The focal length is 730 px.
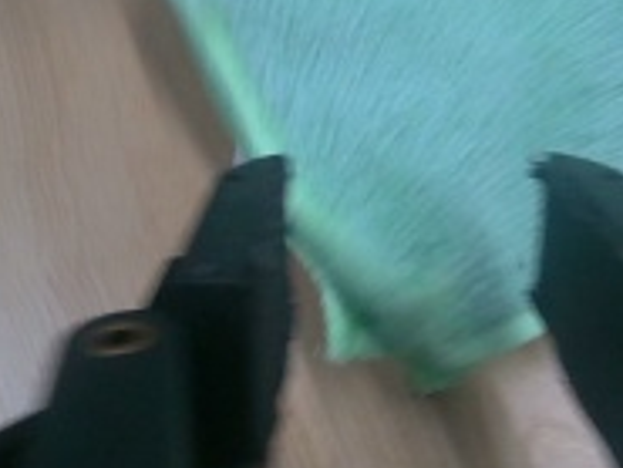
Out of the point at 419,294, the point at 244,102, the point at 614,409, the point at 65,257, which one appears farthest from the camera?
the point at 65,257

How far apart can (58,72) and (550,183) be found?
13.8 centimetres

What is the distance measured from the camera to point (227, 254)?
7.4 cm

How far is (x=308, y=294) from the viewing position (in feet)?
0.47

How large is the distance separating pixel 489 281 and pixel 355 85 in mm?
43

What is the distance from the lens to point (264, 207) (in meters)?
0.08

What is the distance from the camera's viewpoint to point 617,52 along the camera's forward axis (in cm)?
12.5

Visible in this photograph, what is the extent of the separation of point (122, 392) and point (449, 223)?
0.06 m

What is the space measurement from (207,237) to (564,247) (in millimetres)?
40

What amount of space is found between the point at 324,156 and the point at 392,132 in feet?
0.04

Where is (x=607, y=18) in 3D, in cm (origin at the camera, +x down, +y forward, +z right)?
(-4.0, 12.9, 5.5)

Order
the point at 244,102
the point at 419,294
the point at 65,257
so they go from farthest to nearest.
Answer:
the point at 65,257, the point at 244,102, the point at 419,294

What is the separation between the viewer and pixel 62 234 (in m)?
0.17

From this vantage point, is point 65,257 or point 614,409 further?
point 65,257

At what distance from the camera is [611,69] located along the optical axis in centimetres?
12.3

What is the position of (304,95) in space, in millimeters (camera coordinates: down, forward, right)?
(-24, 124, -1)

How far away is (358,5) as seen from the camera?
0.14 meters

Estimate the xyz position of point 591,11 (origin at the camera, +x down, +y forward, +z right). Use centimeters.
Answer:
(-4.1, 13.1, 5.2)

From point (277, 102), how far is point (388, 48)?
0.079 ft

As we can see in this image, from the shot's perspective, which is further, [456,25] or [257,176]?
[456,25]

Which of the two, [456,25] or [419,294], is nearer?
[419,294]

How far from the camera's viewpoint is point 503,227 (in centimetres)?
11.0

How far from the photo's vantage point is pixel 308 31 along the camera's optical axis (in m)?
0.13
